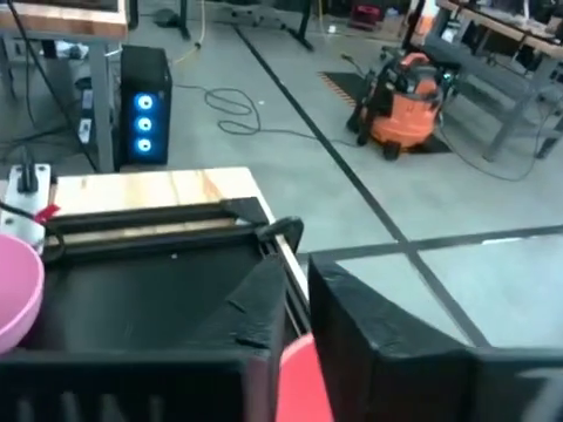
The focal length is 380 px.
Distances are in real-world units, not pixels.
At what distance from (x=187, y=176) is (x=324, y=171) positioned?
170.8 centimetres

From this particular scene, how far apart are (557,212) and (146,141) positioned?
2.523m

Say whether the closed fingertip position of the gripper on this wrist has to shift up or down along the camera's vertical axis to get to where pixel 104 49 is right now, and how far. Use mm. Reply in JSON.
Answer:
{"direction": "up", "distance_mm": 570}

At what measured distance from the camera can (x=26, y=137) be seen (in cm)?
181.4

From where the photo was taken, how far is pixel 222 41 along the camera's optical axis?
3.815 m

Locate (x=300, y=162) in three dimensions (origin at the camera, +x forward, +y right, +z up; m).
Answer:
(2.321, 0.115, 0.295)

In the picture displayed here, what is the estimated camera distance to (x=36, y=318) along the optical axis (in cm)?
40.1

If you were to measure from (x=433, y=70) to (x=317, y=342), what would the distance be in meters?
2.649

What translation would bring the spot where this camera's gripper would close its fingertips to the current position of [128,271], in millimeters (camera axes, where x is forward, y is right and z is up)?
(363, -199, -58)

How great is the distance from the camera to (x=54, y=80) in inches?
88.45

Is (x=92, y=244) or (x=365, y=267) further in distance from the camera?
(x=365, y=267)

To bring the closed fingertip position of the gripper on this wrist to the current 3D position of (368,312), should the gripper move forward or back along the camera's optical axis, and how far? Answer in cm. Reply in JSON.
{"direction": "back", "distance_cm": 3.8}

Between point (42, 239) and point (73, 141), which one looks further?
point (73, 141)

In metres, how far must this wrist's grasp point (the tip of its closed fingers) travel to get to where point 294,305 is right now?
0.379

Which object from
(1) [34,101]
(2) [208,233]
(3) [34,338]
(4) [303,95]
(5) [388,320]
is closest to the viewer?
(5) [388,320]

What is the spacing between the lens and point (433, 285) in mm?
1726

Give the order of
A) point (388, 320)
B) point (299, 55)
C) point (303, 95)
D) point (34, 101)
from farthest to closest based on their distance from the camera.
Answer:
point (299, 55), point (303, 95), point (34, 101), point (388, 320)

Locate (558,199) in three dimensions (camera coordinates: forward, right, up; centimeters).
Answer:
(259.7, 185.9, 7.5)

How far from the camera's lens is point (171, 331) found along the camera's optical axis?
0.421m

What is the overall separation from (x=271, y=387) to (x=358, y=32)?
18.609ft

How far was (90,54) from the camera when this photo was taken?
1.269 meters

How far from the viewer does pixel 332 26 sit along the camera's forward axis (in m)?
5.002

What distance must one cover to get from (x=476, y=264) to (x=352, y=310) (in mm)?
2081

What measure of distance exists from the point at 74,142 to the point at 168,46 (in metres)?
1.941

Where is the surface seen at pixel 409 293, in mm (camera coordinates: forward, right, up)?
(1656, 550, -355)

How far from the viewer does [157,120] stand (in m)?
1.834

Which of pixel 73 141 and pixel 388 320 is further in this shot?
pixel 73 141
